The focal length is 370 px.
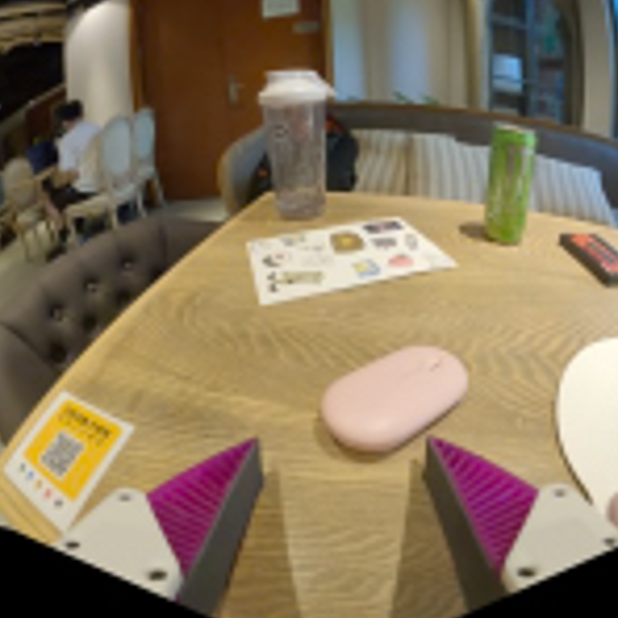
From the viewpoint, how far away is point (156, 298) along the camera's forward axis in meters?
0.379

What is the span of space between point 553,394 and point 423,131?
1.388 metres

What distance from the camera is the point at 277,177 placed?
497 mm

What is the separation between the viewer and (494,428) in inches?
8.11

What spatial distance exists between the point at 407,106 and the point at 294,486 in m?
1.551

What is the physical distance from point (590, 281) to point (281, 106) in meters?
0.442

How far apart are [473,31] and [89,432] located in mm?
2852

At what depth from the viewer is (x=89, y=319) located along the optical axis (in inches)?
24.81

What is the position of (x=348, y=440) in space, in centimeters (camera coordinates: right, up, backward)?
(2.2, -7.6, -20.1)

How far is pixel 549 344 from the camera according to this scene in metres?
0.261

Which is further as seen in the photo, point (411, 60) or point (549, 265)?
point (411, 60)

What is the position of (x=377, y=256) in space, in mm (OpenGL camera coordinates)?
(78, 60, -408)

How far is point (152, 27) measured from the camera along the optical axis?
242.3cm

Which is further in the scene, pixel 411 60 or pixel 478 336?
pixel 411 60

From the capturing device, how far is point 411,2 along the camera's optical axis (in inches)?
77.06

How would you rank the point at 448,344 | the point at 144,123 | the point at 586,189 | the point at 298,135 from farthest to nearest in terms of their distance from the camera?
the point at 144,123
the point at 586,189
the point at 298,135
the point at 448,344

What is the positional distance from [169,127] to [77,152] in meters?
1.153

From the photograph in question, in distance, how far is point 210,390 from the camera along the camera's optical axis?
262 mm

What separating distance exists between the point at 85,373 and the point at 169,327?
95 mm

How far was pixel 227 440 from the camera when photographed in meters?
0.223

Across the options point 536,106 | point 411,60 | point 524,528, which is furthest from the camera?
point 411,60

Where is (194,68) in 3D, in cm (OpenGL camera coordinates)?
(-107.8, 214.5, -264.4)

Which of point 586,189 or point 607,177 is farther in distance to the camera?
point 607,177
